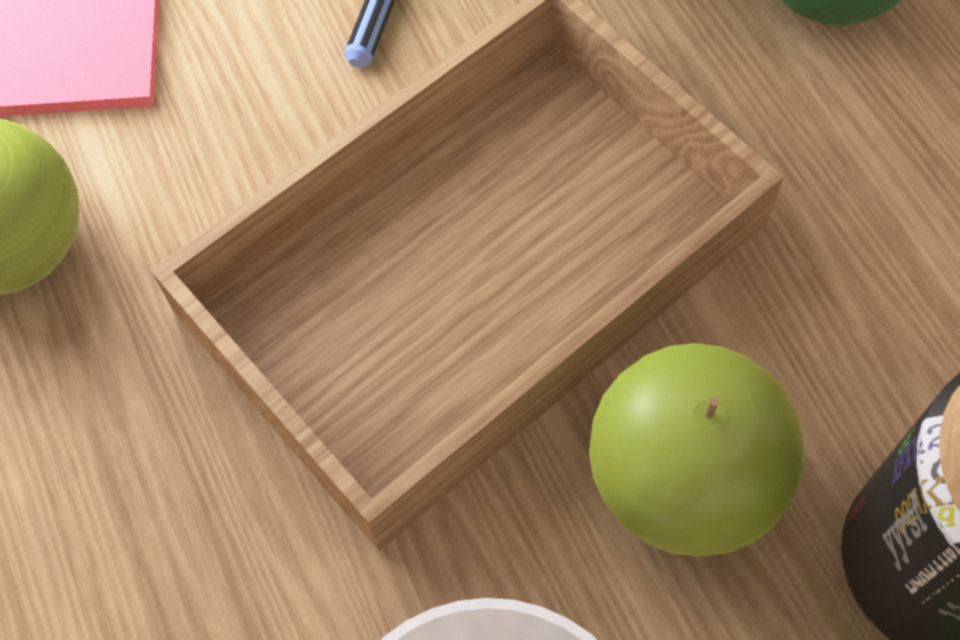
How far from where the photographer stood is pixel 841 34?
501 millimetres

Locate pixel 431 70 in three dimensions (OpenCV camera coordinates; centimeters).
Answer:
(-1.7, -8.9, 45.7)

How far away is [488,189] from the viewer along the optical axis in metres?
0.471

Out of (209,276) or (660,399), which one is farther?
(209,276)

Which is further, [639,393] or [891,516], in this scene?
[639,393]

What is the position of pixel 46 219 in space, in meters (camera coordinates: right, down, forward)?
(-0.145, -0.034, 0.427)

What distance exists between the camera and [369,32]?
493 millimetres

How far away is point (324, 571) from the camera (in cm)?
41.5

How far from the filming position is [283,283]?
0.456 meters

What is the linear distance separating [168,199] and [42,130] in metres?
0.060

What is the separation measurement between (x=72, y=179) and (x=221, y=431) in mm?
102

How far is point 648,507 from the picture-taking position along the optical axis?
37.5 centimetres

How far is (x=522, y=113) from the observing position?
0.485m

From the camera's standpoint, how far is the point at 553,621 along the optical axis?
1.255 feet

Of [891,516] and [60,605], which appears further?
[60,605]

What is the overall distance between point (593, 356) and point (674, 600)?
0.083 m

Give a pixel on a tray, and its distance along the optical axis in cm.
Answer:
(466, 256), 45.9 cm
